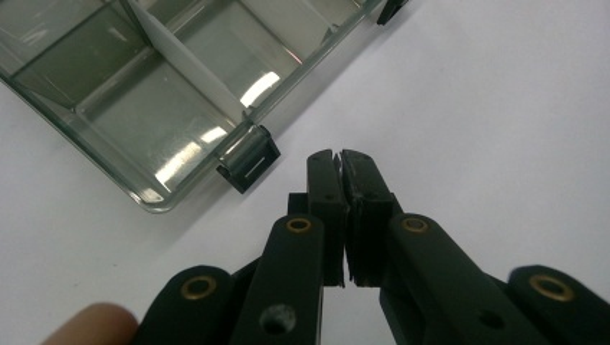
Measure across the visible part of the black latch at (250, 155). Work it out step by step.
True size ≈ 2.7 cm
Endpoints: (226, 180), (271, 135)
Apparent size = √((271 - 226)² + (180 - 135)²) = 64 px
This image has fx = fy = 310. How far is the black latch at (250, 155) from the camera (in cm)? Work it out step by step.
Distance = focal length · true size / apparent size = 310 · 2.7 / 64 = 13.1 cm
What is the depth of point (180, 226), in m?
0.149
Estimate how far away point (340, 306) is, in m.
0.162
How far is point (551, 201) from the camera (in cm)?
19.3
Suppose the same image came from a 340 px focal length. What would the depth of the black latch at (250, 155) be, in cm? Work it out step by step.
Distance = focal length · true size / apparent size = 340 · 2.7 / 64 = 14.3 cm
